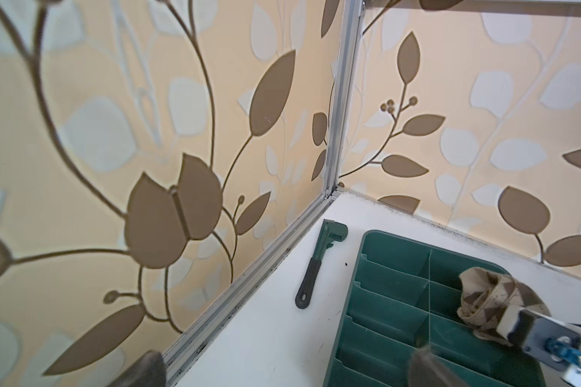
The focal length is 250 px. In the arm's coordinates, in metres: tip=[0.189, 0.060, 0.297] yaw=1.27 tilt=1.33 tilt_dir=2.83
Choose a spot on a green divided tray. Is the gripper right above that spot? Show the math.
Green divided tray: pixel (334, 372)
Going straight down, the gripper lands: below the image
Offset right in the image ≈ 0.077 m
Offset up in the image ≈ 0.093 m
Image right, in the arm's axes = (cos(yaw), sin(yaw)) = (cos(1.27), sin(1.27)) = (0.296, 0.955)
Image up, in the arm's axes = (-sin(yaw), cos(yaw)) = (-0.955, 0.296)
Move = offset right × image right + offset up × image up = 0.077 × (0.296, 0.955) + 0.093 × (-0.955, 0.296) = (-0.066, 0.101) m
Target = tip + move = (0.189, 0.060) + (-0.066, 0.101) = (0.123, 0.161) m
Distance to move = √((-0.066)² + 0.101²) = 0.121 m
Lined up (within 0.02 m)? 0.121 ≥ 0.02, so no
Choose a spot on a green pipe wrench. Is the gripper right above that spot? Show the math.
Green pipe wrench: pixel (317, 263)
Going straight down, the gripper lands: below the image
Offset right in the image ≈ 0.080 m
Offset up in the image ≈ 0.293 m
Image right, in the arm's axes = (cos(yaw), sin(yaw)) = (cos(1.27), sin(1.27)) = (0.296, 0.955)
Image up, in the arm's axes = (-sin(yaw), cos(yaw)) = (-0.955, 0.296)
Move = offset right × image right + offset up × image up = 0.080 × (0.296, 0.955) + 0.293 × (-0.955, 0.296) = (-0.256, 0.163) m
Target = tip + move = (0.189, 0.060) + (-0.256, 0.163) = (-0.067, 0.223) m
Distance to move = √((-0.256)² + 0.163²) = 0.303 m
Lined up (within 0.02 m)? 0.303 ≥ 0.02, so no
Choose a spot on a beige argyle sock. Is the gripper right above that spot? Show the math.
Beige argyle sock: pixel (489, 301)
Going straight down, the gripper lands: below the image
Offset right in the image ≈ 0.279 m
Offset up in the image ≈ 0.147 m
Image right, in the arm's axes = (cos(yaw), sin(yaw)) = (cos(1.27), sin(1.27)) = (0.296, 0.955)
Image up, in the arm's axes = (-sin(yaw), cos(yaw)) = (-0.955, 0.296)
Move = offset right × image right + offset up × image up = 0.279 × (0.296, 0.955) + 0.147 × (-0.955, 0.296) = (-0.058, 0.310) m
Target = tip + move = (0.189, 0.060) + (-0.058, 0.310) = (0.131, 0.370) m
Distance to move = √((-0.058)² + 0.310²) = 0.315 m
Lined up (within 0.02 m)? 0.315 ≥ 0.02, so no
